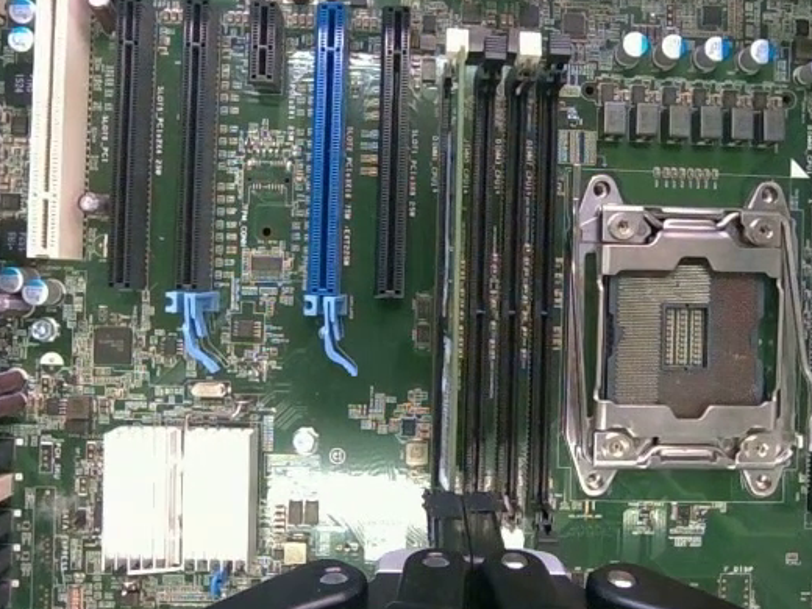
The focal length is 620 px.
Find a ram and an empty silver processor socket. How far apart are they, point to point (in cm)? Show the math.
Ram: at (456, 294), depth ≈ 19.1 cm
Empty silver processor socket: at (690, 331), depth ≈ 19.8 cm
Offset in the image plane ≈ 7.7 cm
Depth offset = 19.8 − 19.1 = 0.7 cm
Straight-line distance = √(offset in the image plane² + depth offset²) = √(7.7² + 0.7²) = 7.7 cm
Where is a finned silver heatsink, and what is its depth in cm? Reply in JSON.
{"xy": [177, 492], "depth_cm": 18.6}
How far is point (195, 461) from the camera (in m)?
0.186
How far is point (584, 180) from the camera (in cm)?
20.0
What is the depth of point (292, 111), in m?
0.197
